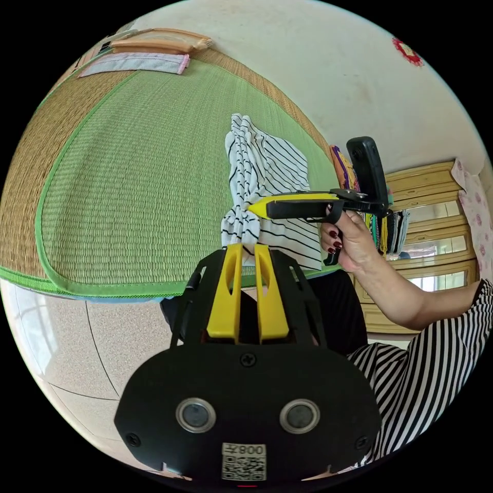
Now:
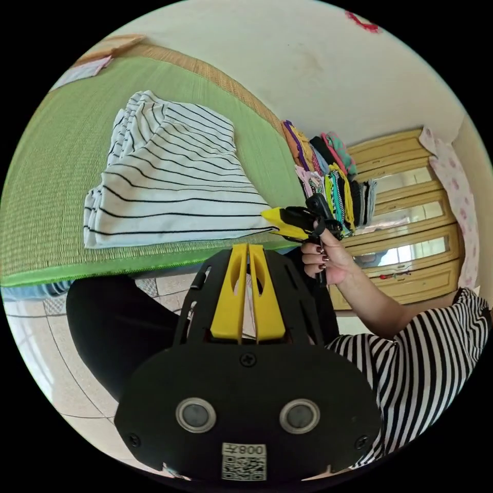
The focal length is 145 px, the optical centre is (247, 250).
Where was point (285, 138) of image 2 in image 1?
[333, 164]
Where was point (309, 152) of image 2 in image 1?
[353, 178]
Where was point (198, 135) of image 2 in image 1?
[287, 171]
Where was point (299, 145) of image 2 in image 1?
[345, 173]
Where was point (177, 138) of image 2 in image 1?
[277, 174]
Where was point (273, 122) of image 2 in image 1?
[324, 148]
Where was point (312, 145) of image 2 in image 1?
[354, 171]
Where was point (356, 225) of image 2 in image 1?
[387, 253]
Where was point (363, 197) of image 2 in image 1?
[396, 227]
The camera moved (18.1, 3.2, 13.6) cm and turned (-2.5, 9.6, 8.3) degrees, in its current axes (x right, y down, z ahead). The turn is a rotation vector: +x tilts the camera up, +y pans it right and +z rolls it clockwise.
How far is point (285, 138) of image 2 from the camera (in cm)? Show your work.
Match in image 1: (333, 164)
Lens distortion: too large to triangulate
Depth ≈ 113.7 cm
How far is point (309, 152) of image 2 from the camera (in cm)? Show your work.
Match in image 1: (353, 178)
Lens distortion: too large to triangulate
Depth ≈ 134.8 cm
